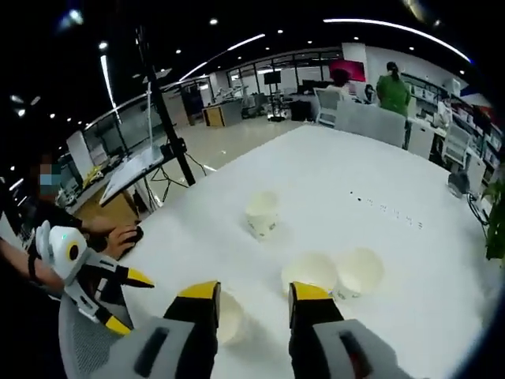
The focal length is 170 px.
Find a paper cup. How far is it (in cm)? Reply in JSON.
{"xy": [262, 208], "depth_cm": 30.6}
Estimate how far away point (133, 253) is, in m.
0.37
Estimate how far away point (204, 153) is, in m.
2.87
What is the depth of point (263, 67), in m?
4.08
